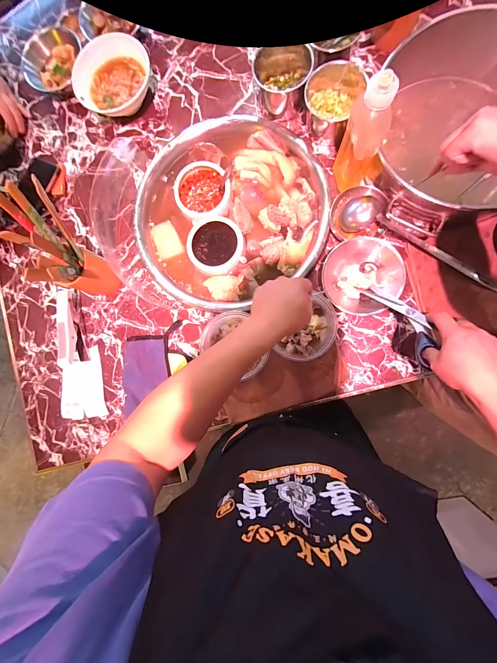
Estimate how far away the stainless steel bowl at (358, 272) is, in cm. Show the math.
Edges: (321, 276), (406, 276)
Actual size ≈ 17.0 cm
Apparent size = 406 - 321 = 85 px
Focal length ≈ 270 px
Distance from the camera = focal length · actual size / apparent size = 270 · 17.0 / 85 = 54.0 cm
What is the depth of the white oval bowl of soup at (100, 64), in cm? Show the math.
Edges: (111, 32), (111, 117)
Actual size ≈ 19.4 cm
Apparent size = 117 - 32 = 85 px
Distance from the camera = focal length · actual size / apparent size = 270 · 19.4 / 85 = 61.6 cm
